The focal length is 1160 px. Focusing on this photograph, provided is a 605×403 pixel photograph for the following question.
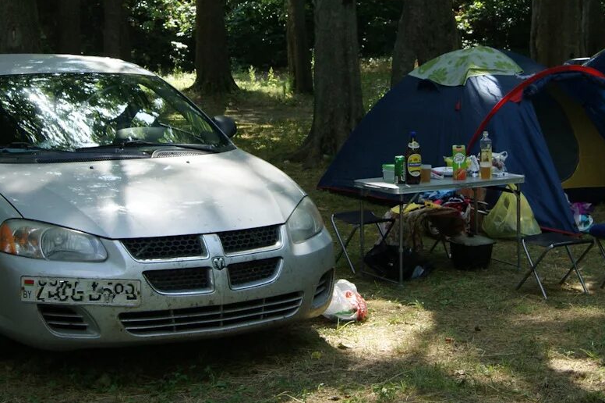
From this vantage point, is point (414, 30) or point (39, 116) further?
point (414, 30)

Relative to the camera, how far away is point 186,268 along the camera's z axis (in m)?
5.73

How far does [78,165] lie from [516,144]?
4072 millimetres

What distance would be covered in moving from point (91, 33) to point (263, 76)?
15.6 feet

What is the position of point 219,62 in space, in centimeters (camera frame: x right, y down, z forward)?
(-163, -274, 2263)

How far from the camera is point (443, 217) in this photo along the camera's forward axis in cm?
852

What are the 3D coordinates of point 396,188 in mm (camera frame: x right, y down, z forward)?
(640, -91, 7901)

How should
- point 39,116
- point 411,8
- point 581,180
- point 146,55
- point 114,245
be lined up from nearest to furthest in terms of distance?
point 114,245 < point 39,116 < point 581,180 < point 411,8 < point 146,55

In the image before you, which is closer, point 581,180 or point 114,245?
point 114,245

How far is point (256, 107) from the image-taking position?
2056cm

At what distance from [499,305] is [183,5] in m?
26.2

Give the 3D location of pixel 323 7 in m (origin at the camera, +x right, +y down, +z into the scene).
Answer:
(0.22, -2.03, 12.03)

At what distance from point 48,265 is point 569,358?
2753mm

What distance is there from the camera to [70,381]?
19.6 feet

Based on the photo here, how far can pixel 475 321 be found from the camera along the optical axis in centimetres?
710

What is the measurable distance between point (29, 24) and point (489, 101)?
469 cm

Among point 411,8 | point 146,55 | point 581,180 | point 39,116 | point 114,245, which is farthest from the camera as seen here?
point 146,55

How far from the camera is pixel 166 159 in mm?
6658

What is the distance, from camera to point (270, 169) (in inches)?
269

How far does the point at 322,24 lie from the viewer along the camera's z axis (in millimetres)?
12004

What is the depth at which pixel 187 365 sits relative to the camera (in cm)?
618

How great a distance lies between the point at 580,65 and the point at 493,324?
4.34 m

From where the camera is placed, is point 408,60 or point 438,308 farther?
point 408,60
